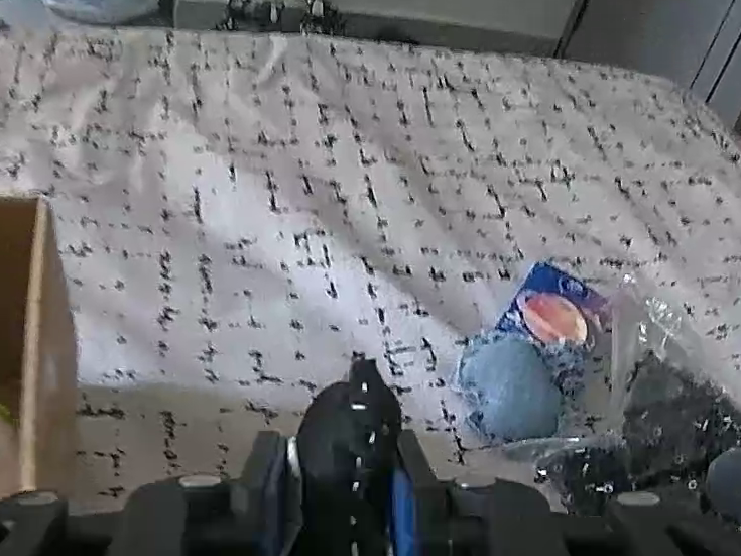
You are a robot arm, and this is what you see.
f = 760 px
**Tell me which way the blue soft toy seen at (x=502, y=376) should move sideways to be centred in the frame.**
Left

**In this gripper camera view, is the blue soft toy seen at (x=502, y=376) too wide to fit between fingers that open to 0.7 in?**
Yes

